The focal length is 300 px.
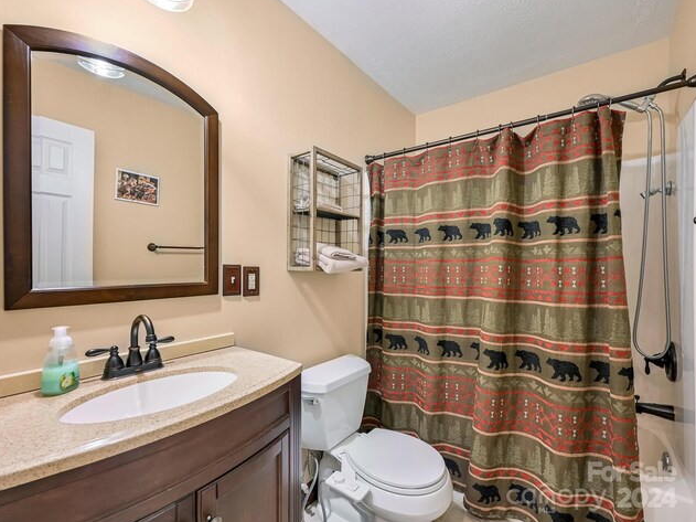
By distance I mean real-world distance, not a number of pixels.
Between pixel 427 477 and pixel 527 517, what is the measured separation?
0.72m

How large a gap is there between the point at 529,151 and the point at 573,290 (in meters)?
0.72

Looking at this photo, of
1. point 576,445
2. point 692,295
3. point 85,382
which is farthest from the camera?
point 576,445

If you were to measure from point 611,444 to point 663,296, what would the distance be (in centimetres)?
82

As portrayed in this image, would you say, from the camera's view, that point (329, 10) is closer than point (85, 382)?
No

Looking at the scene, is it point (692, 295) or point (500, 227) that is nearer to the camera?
point (692, 295)

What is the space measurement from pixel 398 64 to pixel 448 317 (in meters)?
1.56

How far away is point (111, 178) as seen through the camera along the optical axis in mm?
957

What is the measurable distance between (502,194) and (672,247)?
0.80m

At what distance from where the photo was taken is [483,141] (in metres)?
1.63

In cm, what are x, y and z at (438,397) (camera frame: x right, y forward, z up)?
(52, 174, -79)

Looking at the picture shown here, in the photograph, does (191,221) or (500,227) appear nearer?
(191,221)

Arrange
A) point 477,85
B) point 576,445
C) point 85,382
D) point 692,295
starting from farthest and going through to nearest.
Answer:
1. point 477,85
2. point 576,445
3. point 692,295
4. point 85,382

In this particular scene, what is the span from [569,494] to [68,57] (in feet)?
8.17

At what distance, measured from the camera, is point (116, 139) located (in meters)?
0.96

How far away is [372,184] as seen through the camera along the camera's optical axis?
202 centimetres

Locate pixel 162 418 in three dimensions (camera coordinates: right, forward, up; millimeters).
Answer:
(-378, 616, -322)

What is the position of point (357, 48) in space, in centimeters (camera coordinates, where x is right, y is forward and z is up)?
(6, 174, 123)

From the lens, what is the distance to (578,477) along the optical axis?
1360 millimetres

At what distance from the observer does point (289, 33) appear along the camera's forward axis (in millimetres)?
1496

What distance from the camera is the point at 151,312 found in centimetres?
101

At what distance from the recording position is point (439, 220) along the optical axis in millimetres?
1770

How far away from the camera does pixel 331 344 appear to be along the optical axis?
5.68 feet
